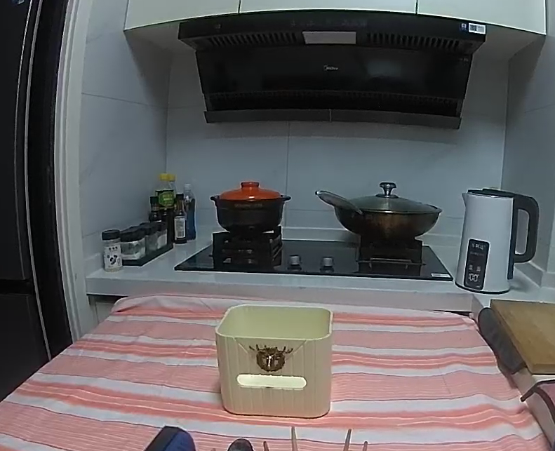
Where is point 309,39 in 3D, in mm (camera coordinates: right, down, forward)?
(73, -571, 1235)

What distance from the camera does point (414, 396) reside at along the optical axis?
1.943ft

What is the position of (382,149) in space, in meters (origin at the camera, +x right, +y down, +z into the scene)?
(0.363, -0.275, 1.490)

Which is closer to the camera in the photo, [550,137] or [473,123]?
[550,137]

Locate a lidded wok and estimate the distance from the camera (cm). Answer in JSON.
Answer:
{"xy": [383, 218], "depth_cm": 112.3}

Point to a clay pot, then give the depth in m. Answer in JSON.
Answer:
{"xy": [250, 211], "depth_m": 1.262}

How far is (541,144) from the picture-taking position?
1047 millimetres

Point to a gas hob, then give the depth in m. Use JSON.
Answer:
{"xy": [313, 259], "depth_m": 1.240}

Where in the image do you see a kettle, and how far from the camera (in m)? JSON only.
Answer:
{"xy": [493, 239], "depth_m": 0.901}

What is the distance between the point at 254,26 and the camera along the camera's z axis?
3.779ft

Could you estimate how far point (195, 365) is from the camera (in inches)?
28.68

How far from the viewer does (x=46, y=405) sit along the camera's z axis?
58.4 centimetres

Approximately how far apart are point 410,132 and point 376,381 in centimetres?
104.9

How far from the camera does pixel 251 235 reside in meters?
1.303

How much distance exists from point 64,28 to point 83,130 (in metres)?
0.293

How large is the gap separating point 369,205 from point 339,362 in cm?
60.2

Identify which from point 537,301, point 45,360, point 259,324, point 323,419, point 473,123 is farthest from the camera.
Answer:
point 473,123

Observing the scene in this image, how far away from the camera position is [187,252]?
1.397 metres

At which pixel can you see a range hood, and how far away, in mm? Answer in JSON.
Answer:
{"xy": [334, 69], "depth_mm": 1314}

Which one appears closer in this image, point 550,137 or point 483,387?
point 483,387

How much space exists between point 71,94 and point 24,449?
856 millimetres

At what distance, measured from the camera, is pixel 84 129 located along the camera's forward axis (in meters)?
1.098
